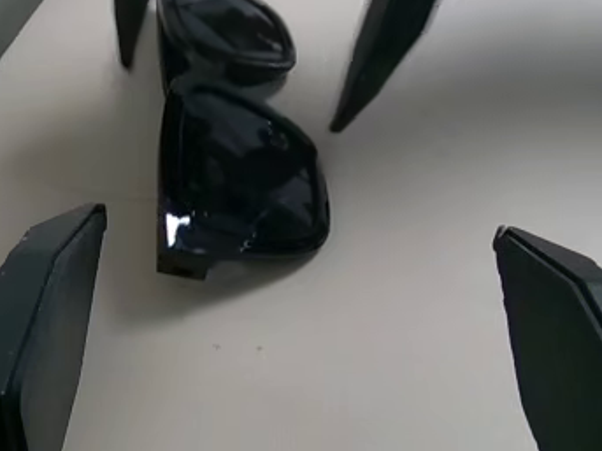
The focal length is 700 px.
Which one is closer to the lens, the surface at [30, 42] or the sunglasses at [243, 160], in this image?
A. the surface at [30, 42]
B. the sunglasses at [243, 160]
B
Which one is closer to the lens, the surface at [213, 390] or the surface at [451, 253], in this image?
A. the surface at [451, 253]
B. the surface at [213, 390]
B
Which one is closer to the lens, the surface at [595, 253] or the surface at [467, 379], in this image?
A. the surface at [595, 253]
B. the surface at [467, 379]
B
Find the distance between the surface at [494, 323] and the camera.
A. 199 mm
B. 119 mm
A
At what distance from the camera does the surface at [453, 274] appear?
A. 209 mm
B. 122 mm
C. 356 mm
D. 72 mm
A
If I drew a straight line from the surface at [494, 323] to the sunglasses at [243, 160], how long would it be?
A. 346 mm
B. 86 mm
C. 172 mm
B
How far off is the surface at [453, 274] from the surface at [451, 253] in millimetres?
8 mm
